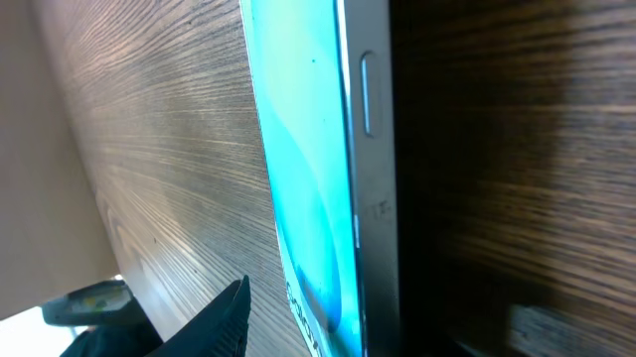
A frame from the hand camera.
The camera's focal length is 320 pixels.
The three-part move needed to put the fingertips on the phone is 7 mm right, 30 mm up and 20 mm back.
